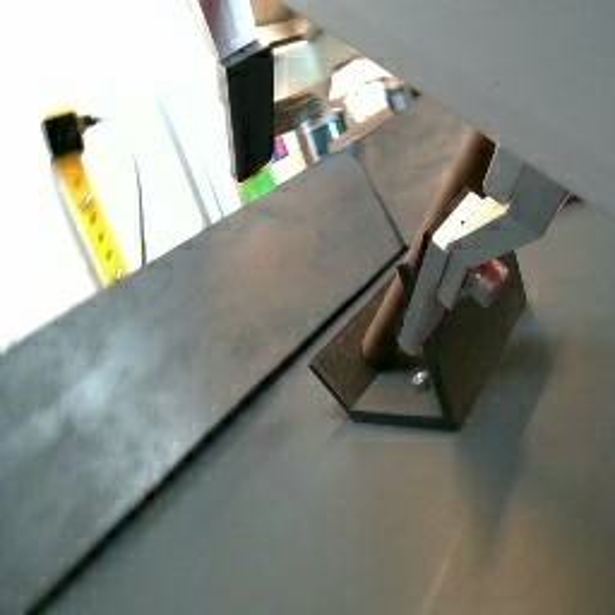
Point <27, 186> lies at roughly 0.48 m from the camera.
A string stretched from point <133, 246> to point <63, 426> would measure 0.27 m.
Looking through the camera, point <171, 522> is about 0.28 m away.
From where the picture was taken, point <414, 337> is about 0.20 m away.
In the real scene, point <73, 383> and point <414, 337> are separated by 0.33 m, point to point.
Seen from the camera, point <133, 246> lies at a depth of 0.56 m.
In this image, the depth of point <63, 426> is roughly 0.34 m.
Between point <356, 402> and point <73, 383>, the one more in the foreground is point <356, 402>.
